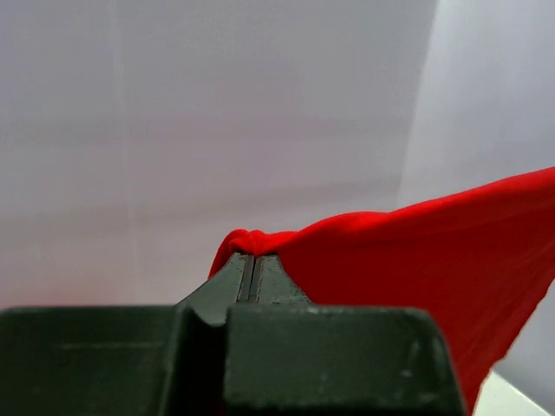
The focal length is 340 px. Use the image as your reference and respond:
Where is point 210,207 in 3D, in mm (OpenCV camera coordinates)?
(-150, -9, 844)

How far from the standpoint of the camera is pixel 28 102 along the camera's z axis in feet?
1.993

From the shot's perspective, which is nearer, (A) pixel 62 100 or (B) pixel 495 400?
(A) pixel 62 100

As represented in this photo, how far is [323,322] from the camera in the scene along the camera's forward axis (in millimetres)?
34

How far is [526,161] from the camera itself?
2.595 ft

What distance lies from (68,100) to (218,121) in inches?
11.86

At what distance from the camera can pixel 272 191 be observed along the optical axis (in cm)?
91.3

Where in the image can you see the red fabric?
[417, 252]

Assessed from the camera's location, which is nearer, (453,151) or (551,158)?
(551,158)

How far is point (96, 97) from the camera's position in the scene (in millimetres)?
654

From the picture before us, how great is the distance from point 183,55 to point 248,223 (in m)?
0.429

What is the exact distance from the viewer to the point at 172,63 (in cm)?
69.4

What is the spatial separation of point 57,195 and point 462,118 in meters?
1.006

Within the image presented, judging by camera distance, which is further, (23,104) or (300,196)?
(300,196)

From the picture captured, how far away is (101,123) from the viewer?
672 millimetres

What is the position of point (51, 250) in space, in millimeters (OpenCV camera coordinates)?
(-461, 83, 709)

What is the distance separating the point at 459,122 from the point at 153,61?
794 mm

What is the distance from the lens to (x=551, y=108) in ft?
2.430
